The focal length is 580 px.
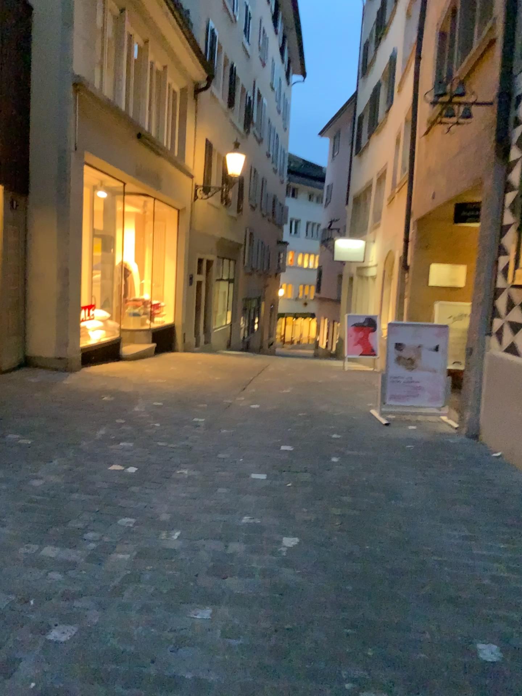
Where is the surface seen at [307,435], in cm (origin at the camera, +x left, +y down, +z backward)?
(-41, 81, -497)

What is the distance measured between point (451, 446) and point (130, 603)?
3.26m

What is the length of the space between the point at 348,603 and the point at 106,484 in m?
1.76

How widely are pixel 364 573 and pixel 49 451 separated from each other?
95.5 inches

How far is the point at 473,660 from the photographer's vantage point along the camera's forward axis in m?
2.01

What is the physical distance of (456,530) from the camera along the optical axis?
3080mm

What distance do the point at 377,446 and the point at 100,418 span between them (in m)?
2.34

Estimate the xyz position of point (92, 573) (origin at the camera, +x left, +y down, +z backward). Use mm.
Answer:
(713, 994, -2467)

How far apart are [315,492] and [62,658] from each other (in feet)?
6.30

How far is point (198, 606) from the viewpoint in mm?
2262

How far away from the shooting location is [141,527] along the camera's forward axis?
2943 millimetres

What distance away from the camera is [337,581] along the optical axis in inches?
97.5

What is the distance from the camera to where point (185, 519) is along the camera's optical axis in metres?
3.07

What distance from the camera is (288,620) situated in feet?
7.19

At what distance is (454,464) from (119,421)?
2.72 meters

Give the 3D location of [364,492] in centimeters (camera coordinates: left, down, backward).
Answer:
(-65, 94, -360)

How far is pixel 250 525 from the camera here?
9.97 ft

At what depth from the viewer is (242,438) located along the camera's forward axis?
476cm
